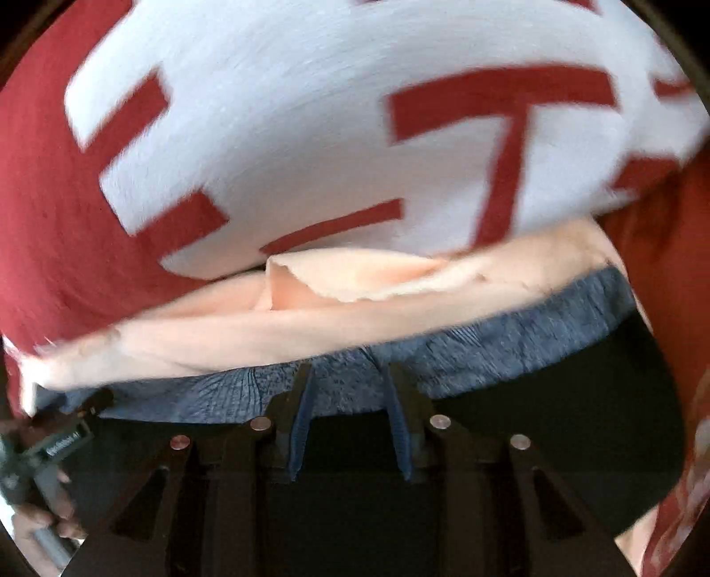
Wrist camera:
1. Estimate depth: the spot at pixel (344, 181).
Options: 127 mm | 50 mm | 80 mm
80 mm
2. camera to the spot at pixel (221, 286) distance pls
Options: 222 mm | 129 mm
129 mm
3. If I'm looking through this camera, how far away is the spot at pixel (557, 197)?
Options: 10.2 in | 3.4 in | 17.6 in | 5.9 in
3.4 in
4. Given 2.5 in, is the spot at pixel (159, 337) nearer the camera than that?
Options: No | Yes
No
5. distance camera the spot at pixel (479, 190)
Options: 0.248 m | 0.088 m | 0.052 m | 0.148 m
0.088 m
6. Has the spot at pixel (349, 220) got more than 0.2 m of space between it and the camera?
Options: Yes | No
No
